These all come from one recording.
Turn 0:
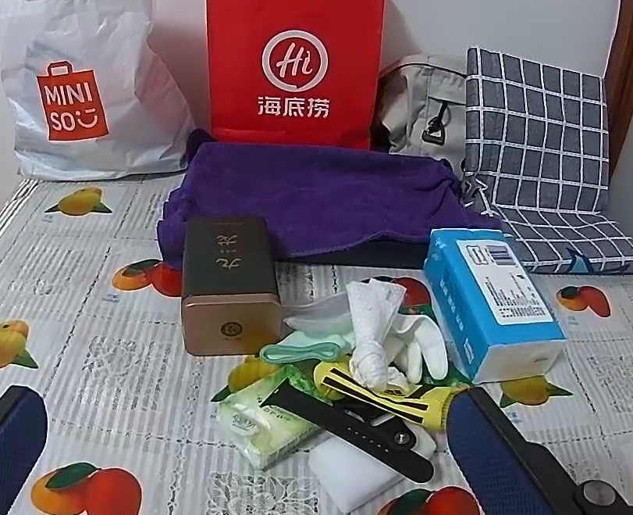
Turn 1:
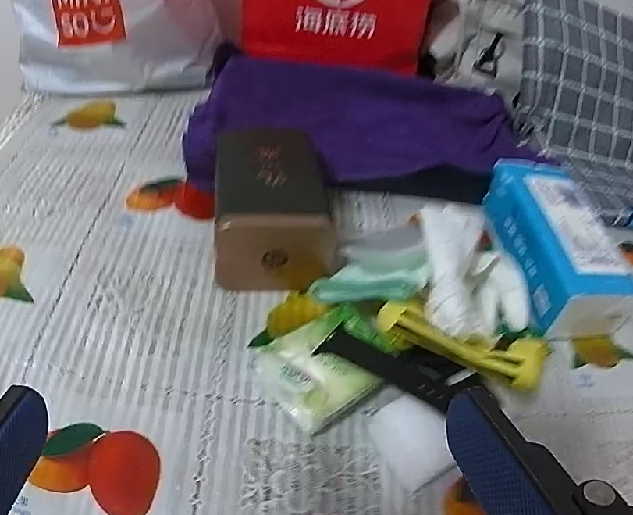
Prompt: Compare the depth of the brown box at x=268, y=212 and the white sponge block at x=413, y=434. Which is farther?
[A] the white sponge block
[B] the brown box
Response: [B]

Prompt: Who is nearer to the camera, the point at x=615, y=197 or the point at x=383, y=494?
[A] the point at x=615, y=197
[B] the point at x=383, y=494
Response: [B]

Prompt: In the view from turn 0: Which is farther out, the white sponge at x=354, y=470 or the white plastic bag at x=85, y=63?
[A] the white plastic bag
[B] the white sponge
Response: [A]

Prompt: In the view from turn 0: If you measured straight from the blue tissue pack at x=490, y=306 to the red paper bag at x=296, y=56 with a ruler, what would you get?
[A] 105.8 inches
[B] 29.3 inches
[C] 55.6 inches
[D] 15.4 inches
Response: [D]

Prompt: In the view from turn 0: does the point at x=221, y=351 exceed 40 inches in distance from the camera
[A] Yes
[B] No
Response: [B]

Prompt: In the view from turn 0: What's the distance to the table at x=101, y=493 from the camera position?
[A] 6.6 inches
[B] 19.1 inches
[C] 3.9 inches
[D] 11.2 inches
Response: [D]

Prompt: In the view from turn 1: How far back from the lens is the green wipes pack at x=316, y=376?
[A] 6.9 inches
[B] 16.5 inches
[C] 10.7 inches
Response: [C]

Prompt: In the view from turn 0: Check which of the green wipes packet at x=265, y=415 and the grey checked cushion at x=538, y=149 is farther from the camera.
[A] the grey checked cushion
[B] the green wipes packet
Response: [A]

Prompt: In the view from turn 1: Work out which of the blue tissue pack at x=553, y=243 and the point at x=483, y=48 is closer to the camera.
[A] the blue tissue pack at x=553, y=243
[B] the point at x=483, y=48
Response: [A]

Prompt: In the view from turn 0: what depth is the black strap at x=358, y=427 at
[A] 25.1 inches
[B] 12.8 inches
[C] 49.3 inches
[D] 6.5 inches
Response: [B]

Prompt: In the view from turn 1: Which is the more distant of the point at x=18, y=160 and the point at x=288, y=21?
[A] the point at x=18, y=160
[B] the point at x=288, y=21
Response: [B]

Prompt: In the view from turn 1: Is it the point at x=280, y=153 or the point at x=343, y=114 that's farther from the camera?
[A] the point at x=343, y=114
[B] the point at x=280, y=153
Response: [A]

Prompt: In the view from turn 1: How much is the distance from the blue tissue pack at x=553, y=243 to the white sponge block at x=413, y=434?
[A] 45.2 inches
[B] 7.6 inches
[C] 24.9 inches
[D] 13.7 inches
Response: [B]

